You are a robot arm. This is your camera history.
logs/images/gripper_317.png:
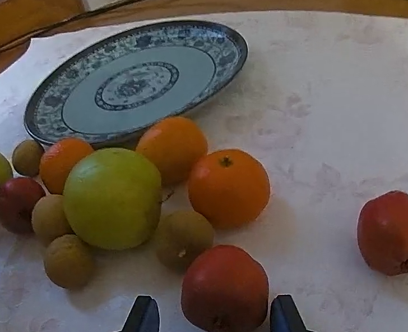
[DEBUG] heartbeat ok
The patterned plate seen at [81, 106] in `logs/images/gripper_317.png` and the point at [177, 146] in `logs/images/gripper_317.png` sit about 126 millimeters from each other.
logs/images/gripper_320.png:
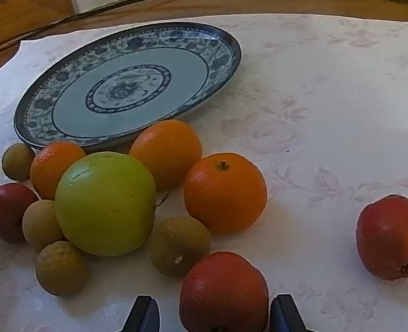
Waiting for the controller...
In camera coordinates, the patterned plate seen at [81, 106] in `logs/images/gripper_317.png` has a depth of 257 millimeters.
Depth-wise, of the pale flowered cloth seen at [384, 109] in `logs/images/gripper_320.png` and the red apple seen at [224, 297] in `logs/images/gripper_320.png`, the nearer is the red apple.
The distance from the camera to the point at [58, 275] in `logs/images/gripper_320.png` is 132 millimeters.
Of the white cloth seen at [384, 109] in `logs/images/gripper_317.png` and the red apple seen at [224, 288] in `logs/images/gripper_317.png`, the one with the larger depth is the white cloth.
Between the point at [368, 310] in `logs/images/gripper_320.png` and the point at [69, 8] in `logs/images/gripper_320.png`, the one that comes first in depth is the point at [368, 310] in `logs/images/gripper_320.png`.
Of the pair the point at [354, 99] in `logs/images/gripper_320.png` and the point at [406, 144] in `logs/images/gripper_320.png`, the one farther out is the point at [354, 99] in `logs/images/gripper_320.png`.
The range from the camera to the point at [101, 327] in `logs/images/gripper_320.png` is 129 millimeters.
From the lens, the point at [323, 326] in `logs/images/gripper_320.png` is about 114 millimeters away.
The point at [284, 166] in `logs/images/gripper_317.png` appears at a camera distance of 177 millimeters.
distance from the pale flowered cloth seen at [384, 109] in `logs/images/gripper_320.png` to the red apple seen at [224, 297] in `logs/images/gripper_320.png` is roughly 163 millimeters
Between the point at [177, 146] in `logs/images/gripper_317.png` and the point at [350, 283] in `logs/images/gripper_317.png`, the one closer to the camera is the point at [350, 283] in `logs/images/gripper_317.png`.
